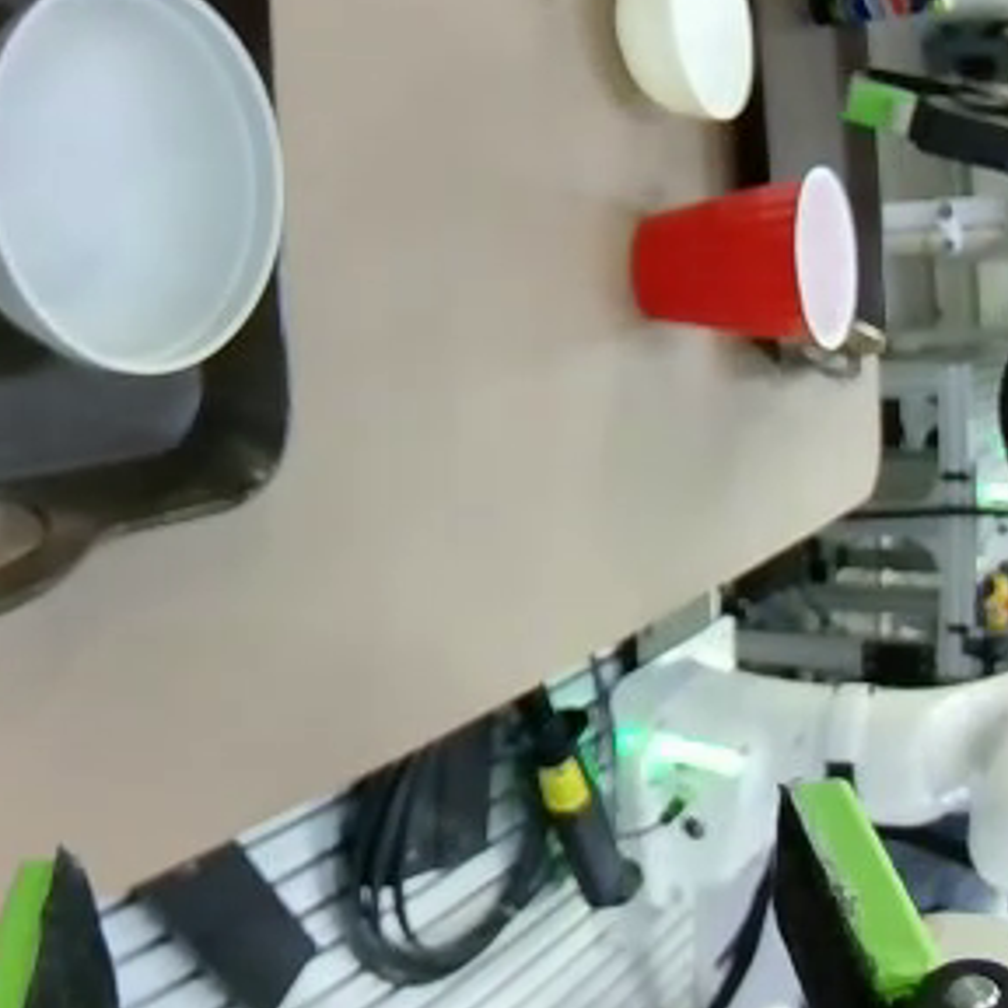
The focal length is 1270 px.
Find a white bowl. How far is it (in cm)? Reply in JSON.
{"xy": [113, 145], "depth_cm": 38.7}
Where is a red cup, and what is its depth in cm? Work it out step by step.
Position in the image: (757, 264)
Opposite edges: (745, 190), (745, 334)
Size in pixels = 334 - 190 = 144 px
Actual size ~ 7.6 cm
Depth = focal length * actual size / size in pixels = 1270 * 7.6 / 144 = 67.0 cm
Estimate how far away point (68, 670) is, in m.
0.415
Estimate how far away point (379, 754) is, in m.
0.537
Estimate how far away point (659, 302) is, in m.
0.697
